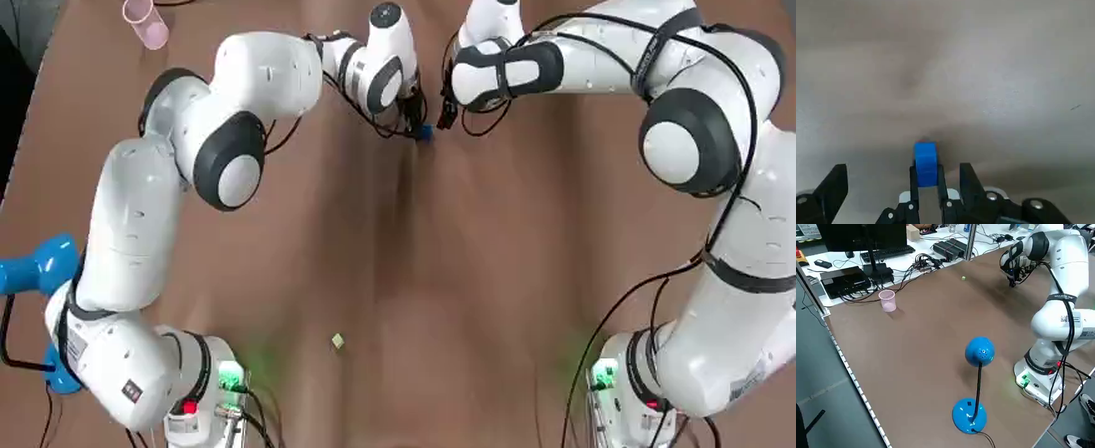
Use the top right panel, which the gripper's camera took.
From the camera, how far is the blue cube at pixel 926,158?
In this image, the depth of the blue cube at pixel 926,158 is roughly 7.4in.

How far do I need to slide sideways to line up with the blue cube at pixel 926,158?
The sideways correction needed to align the end effector with the blue cube at pixel 926,158 is 0.7in to the right.

